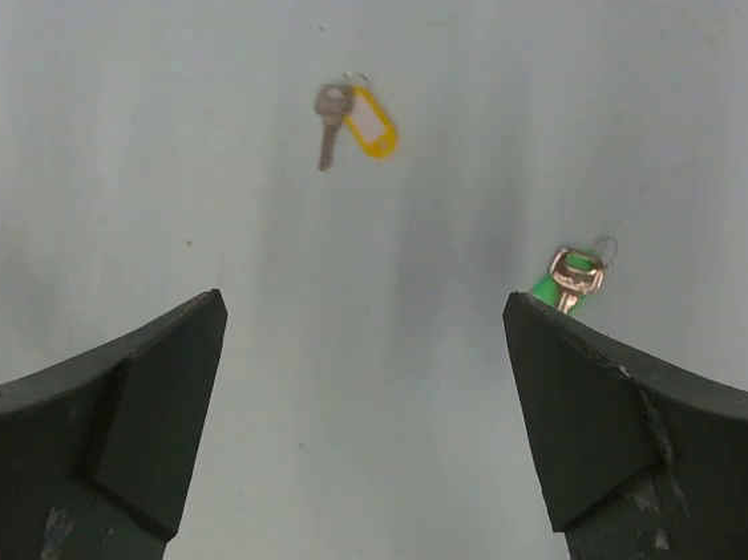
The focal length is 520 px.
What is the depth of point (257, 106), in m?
0.335
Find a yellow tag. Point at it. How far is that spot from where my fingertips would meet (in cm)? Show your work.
Where the fingertips would meet: at (364, 303), depth: about 14.9 cm
Yellow tag: at (372, 129), depth: about 31.1 cm
Ahead = object depth - fingertip depth = 31.1 - 14.9 = 16.2 cm
Right of the fingertips: about 0.3 cm
Down from the fingertips: about -8.6 cm
Total distance = sqrt(ahead^2 + right^2 + down^2) = sqrt(16.2^2 + 0.3^2 + (-8.6)^2) = 18.3 cm
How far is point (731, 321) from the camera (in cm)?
25.4
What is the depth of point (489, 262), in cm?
28.8
